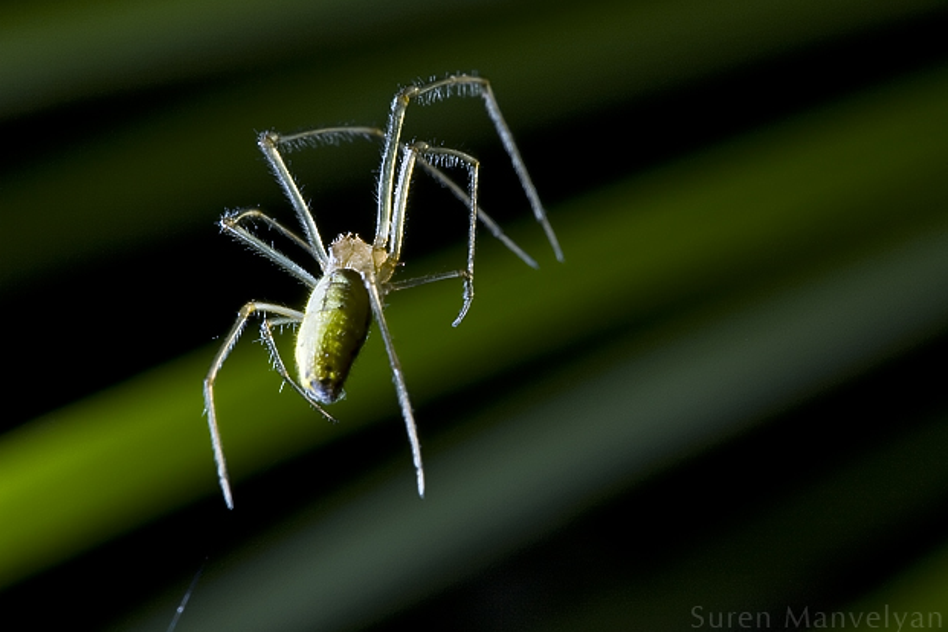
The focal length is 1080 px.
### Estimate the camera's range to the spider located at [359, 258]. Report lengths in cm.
4.6

